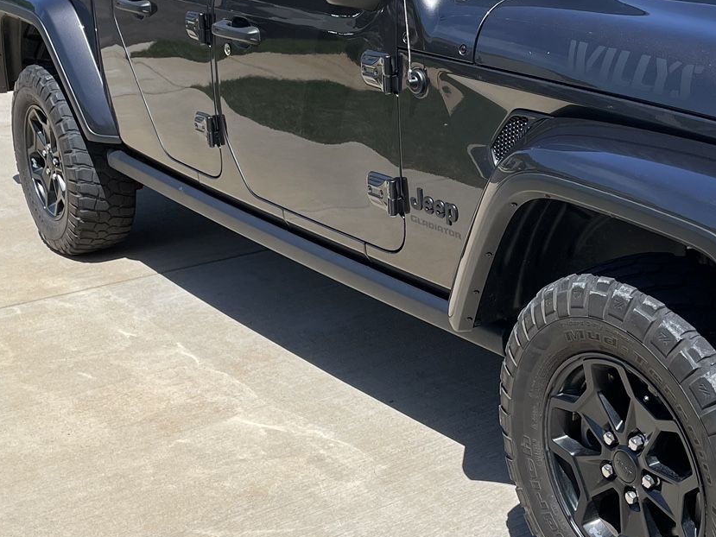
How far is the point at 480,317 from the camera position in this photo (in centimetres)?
362

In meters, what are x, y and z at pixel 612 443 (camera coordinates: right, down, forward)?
(0.58, 0.40, 3.15)

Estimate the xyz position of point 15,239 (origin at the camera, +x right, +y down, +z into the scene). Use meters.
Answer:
(-1.55, -0.14, 6.61)

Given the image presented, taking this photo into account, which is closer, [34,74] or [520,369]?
[520,369]

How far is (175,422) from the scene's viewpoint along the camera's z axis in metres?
4.59

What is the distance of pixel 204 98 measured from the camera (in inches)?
189

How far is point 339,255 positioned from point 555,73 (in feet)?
3.90

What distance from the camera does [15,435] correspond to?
4.59m

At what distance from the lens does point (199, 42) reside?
186 inches

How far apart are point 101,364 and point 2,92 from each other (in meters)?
2.59

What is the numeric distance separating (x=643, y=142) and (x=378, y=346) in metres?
2.18

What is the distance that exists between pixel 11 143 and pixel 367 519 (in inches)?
203

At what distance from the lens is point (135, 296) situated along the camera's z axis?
578 centimetres

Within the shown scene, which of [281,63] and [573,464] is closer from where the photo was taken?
[573,464]

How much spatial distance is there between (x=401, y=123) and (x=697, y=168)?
1.14 meters

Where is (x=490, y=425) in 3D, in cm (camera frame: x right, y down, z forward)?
(42, 50, 442)

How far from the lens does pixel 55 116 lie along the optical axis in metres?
5.91

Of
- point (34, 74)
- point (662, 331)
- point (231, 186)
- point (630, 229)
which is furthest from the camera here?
point (34, 74)

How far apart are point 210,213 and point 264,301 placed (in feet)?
2.41

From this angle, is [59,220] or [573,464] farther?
[59,220]

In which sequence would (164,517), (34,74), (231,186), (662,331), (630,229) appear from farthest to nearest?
(34,74) > (231,186) > (164,517) > (630,229) > (662,331)

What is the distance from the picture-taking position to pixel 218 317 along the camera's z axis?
18.0 feet

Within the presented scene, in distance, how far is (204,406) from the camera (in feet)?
15.4
